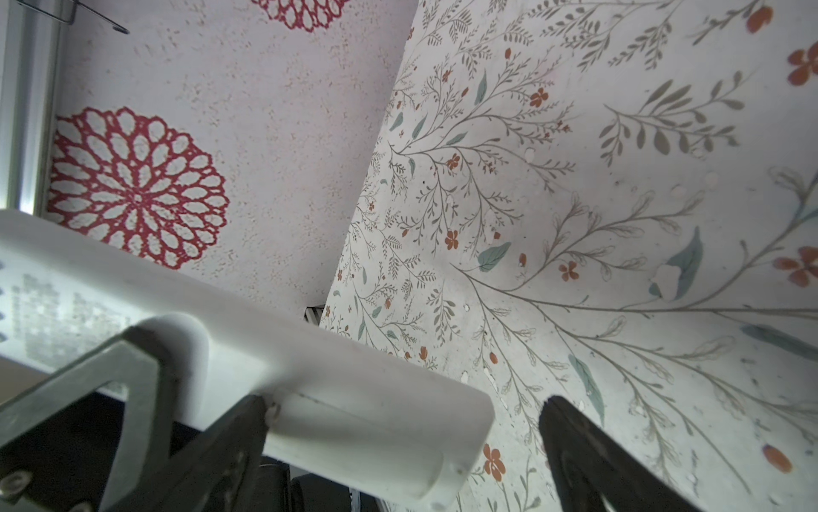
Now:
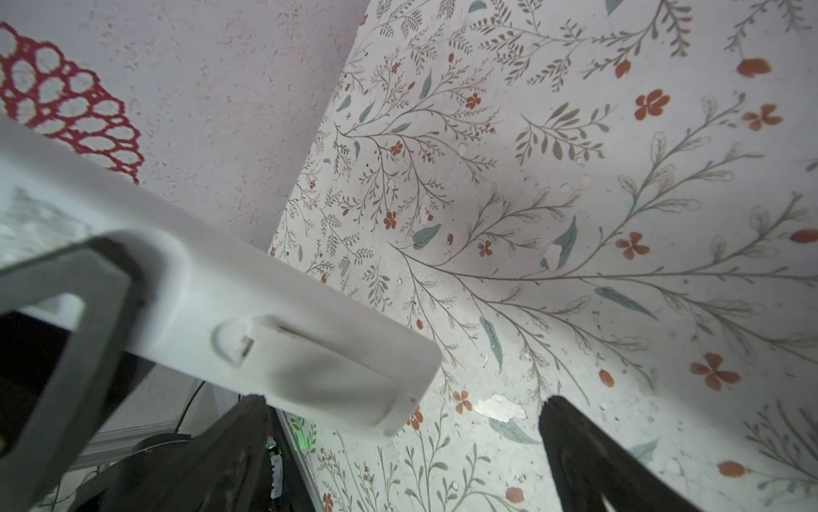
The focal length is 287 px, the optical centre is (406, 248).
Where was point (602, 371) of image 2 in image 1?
[768, 447]
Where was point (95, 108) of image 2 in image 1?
[191, 163]
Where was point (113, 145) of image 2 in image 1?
[205, 192]
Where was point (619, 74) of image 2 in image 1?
[753, 28]
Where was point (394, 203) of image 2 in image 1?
[454, 221]
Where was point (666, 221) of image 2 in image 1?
out of view
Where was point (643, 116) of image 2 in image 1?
[803, 79]
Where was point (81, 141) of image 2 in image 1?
[182, 193]
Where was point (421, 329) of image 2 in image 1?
[494, 364]
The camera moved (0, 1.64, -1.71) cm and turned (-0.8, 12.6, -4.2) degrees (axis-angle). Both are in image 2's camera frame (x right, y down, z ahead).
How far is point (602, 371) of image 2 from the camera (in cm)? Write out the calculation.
Same point in image 1: (768, 447)
Lens distortion: small, but non-square pixels can throw off triangulation
Depth by eye ≈ 15.5 cm
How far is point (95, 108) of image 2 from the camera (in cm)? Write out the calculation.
Same point in image 1: (191, 163)
Lens distortion: small, but non-square pixels can throw off triangulation
Depth by eye ≈ 34.4 cm
